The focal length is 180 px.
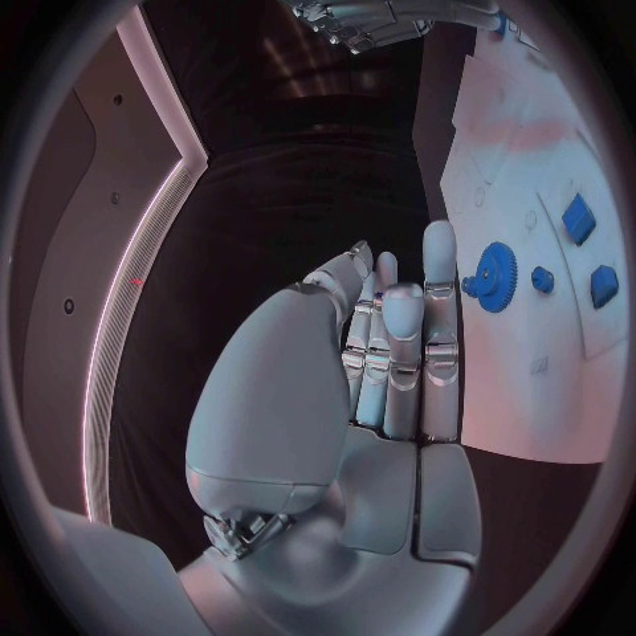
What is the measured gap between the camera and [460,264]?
0.223 meters

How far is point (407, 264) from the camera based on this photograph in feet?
2.234

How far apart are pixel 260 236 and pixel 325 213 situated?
0.336 meters

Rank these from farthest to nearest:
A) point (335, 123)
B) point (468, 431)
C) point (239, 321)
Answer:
point (335, 123)
point (239, 321)
point (468, 431)

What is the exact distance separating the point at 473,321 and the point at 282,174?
113.7 cm

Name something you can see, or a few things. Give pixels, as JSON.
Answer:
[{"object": "gear", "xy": [496, 278]}]

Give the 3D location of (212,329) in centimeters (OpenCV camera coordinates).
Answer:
(-50.4, 4.2, 75.6)

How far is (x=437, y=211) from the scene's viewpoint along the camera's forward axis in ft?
1.020

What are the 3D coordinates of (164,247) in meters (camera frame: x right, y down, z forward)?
(-1.175, -0.430, 1.022)

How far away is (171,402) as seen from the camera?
0.683 metres

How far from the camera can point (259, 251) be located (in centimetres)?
82.2

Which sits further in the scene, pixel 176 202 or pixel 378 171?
pixel 176 202

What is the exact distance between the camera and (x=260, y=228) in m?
0.863

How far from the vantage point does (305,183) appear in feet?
2.950

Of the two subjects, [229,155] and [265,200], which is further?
[229,155]

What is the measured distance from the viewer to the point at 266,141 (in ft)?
3.744

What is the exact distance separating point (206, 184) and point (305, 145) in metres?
0.849

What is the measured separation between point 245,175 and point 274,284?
80.5cm
